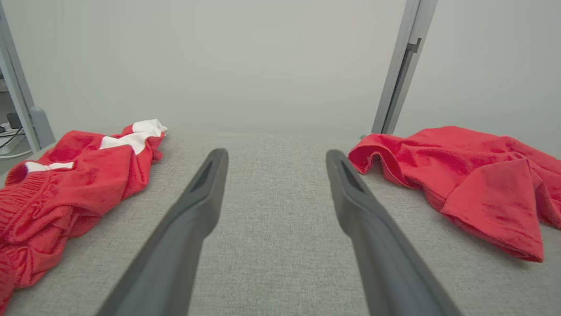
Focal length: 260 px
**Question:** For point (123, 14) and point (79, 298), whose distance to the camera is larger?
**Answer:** point (123, 14)

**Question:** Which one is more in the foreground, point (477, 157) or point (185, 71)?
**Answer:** point (477, 157)

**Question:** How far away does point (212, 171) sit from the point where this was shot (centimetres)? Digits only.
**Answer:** 9

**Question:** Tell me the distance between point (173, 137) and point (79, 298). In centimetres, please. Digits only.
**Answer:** 24

